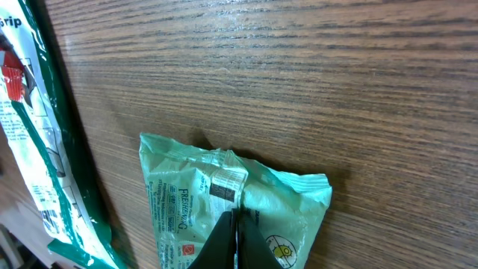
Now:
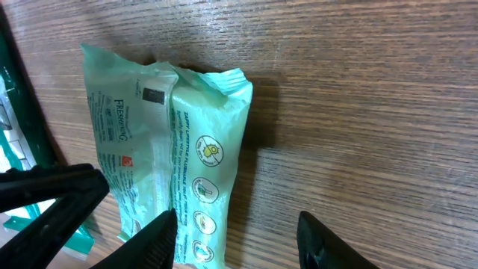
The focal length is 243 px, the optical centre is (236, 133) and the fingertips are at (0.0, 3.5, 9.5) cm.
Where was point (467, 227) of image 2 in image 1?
out of view
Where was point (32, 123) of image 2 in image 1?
[83, 169]
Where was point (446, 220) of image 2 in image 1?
out of view
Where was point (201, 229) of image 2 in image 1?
out of view
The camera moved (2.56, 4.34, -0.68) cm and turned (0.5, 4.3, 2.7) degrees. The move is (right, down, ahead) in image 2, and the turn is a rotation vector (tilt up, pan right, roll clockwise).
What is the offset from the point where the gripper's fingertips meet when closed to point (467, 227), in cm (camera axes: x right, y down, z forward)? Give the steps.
In image 1: out of view, so can't triangulate
Depth by eye ≈ 8.3 cm
Right of the camera = (x - centre x) * depth / focal length = (467 - 236) * 8.3 / 243 = 7.9 cm
Down from the camera = (y - centre y) * depth / focal length = (227 - 133) * 8.3 / 243 = 3.2 cm
From the fingertips = (right, down, depth) - fingertips = (7.9, 3.2, 8.3) - (0.0, 3.5, 9.5) = (7.9, -0.3, -1.2) cm
Is that point where the fingertips would close? no
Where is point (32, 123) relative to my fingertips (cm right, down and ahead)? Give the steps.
In image 1: (83, 169)
Lens distortion: small
With the camera's turn undone = (83, 169) rotated by (-0.5, -4.3, -2.7) degrees = (58, 181)
Disparity in y = 181 - 123 = 58 px
Pixels from centre = 181 - 133 = 48 px
Depth = (focal length * move down - pixels from centre * move ahead) / disparity = (243 * 4.34 - 48 * (-0.68)) / 58 = (1054.62 - (-32.64)) / 58 = 1087.26 / 58 = 18.7 cm
Right of the camera ≈ -15.9 cm
Down from the camera ≈ -0.8 cm
From the fingertips = (right, down, depth) - fingertips = (-15.9, -0.8, 18.7) - (0.0, 3.5, 9.5) = (-15.9, -4.3, 9.2) cm
Is that point where the fingertips would close? no
